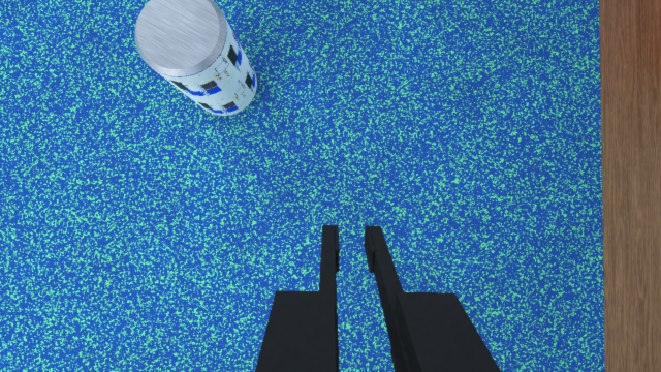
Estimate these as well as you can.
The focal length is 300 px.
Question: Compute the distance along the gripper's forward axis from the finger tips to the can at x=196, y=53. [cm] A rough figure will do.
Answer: approx. 14 cm

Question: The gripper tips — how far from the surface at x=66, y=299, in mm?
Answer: approx. 375 mm

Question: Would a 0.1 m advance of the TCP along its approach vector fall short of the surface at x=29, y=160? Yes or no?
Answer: yes

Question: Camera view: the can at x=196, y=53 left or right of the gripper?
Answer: left

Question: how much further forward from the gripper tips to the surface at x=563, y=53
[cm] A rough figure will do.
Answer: approx. 27 cm

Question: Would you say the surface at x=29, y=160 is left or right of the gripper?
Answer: left

